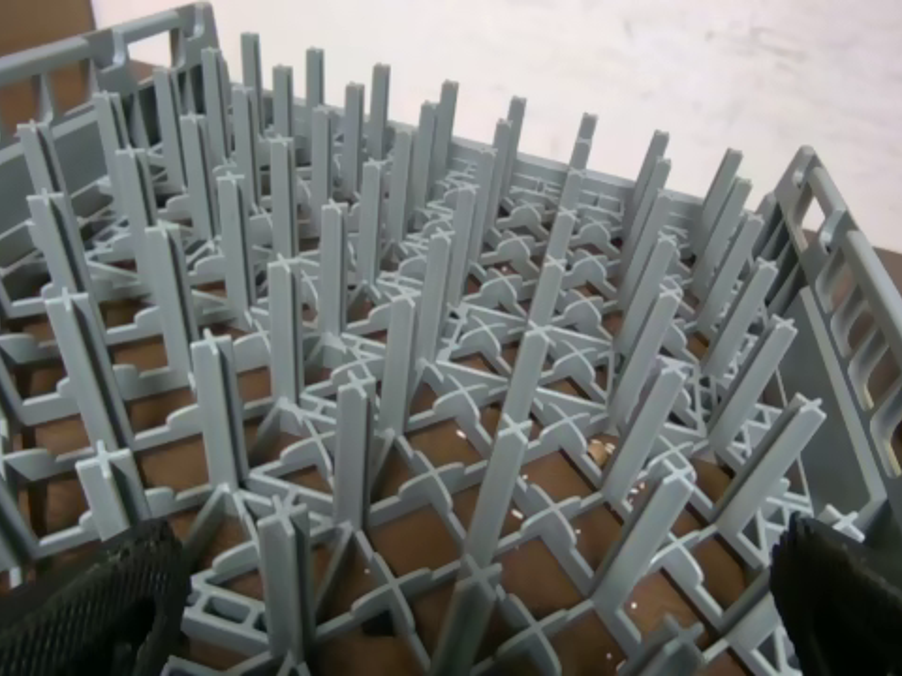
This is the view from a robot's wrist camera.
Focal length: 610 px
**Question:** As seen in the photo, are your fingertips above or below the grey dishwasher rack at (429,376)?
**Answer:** below

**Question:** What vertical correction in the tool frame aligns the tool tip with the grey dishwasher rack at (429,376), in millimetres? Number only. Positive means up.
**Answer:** -90

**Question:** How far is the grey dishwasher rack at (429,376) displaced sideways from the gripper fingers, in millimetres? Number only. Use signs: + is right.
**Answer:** -23

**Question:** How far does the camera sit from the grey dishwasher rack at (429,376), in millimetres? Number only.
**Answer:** 328

